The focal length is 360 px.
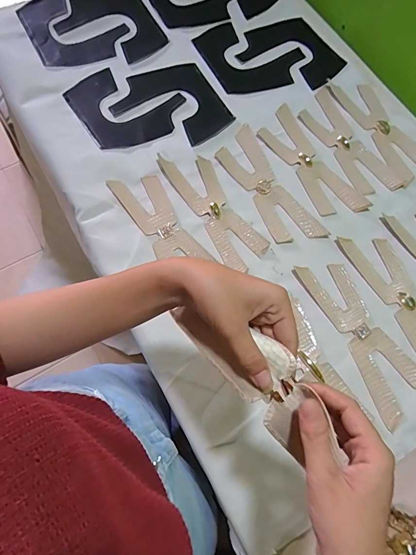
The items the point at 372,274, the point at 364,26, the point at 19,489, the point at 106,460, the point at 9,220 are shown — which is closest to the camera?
the point at 19,489

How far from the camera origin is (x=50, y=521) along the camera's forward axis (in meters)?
0.16

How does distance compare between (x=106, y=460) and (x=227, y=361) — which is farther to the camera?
(x=227, y=361)

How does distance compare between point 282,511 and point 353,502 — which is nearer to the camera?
point 353,502

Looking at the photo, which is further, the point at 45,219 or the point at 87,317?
the point at 45,219

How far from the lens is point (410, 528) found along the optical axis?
0.42 m

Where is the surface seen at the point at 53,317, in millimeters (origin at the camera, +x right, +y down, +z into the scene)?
(-129, 33, 302)

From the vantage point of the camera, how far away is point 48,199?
41.88 inches

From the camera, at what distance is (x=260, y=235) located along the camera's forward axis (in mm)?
557

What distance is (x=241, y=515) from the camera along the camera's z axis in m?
0.43

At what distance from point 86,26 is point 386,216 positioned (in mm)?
649

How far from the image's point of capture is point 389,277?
1.770ft

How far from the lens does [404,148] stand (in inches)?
24.40

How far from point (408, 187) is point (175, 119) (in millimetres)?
406

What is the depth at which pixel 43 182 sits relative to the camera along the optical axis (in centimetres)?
103.4

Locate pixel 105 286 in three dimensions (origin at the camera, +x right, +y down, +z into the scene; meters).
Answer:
(-0.084, 0.007, 0.297)

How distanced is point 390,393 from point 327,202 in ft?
0.96

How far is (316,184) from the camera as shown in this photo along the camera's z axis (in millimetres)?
587

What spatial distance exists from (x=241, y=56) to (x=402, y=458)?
705mm

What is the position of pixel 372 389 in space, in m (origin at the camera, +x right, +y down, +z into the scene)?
(0.218, 0.149, 0.482)

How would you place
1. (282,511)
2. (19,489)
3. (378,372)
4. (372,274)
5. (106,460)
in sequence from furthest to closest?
(372,274) → (378,372) → (282,511) → (106,460) → (19,489)

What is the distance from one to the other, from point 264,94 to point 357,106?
0.553 feet

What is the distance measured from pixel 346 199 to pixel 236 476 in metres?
0.44
